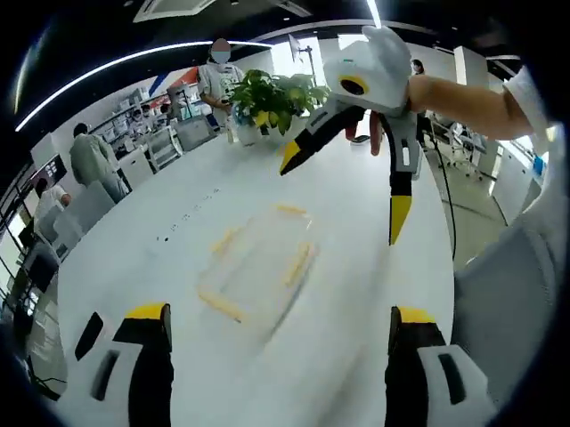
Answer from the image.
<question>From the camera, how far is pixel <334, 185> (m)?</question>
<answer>About 0.473m</answer>
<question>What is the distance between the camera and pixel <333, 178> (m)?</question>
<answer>About 0.501m</answer>
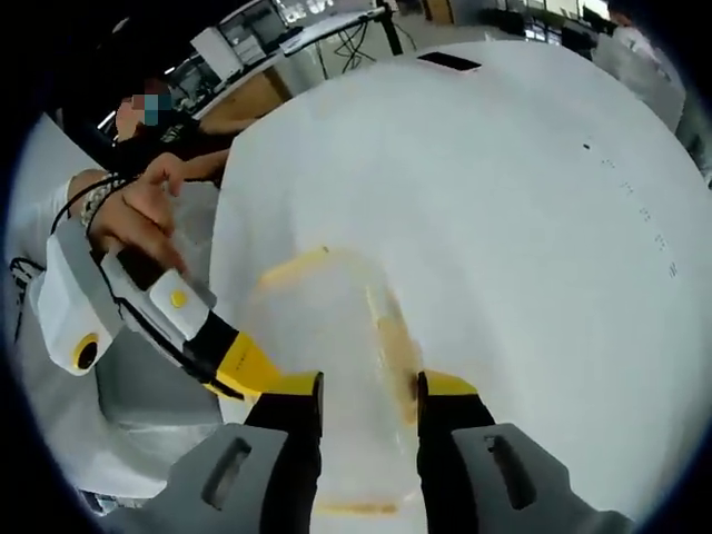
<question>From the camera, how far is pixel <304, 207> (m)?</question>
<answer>About 0.284m</answer>
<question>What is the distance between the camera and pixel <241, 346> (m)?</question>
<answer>About 0.101m</answer>
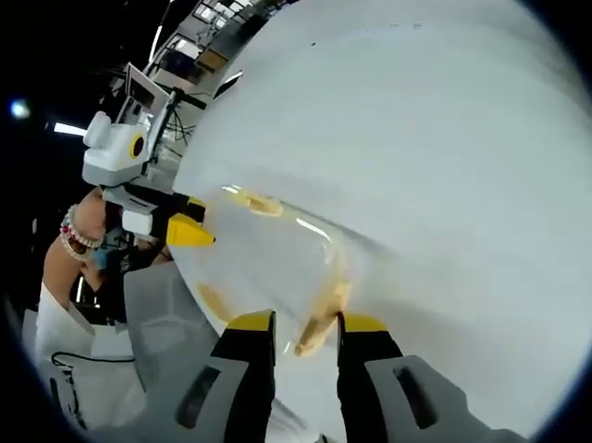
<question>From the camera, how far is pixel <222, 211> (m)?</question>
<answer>About 0.339m</answer>
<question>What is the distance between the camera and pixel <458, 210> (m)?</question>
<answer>About 0.124m</answer>
